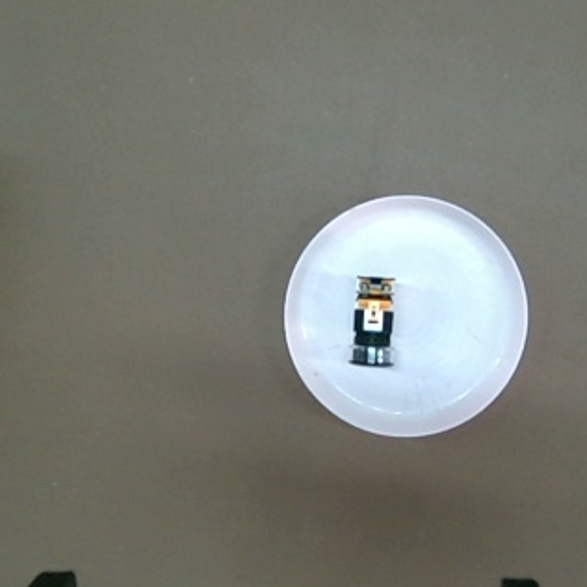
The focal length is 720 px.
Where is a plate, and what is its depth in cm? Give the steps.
Location: (459, 301)
Opposite edges: (285, 315), (526, 315)
Size in pixels = 526 - 285 = 241 px
Real size ≈ 18.3 cm
Distance from the camera = focal length * real size / size in pixels = 720 * 18.3 / 241 = 54.7 cm
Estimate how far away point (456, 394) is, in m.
0.56
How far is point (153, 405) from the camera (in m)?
0.59
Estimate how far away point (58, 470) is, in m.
0.60
